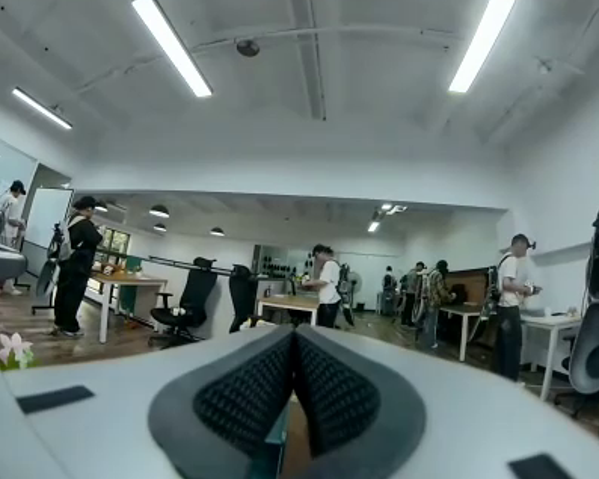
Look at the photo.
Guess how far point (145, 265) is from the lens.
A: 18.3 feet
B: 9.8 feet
B
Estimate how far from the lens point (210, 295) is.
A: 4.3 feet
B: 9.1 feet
B
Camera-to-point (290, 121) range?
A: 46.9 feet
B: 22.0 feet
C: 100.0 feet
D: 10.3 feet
D
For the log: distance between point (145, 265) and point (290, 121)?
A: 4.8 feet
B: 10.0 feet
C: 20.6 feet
B
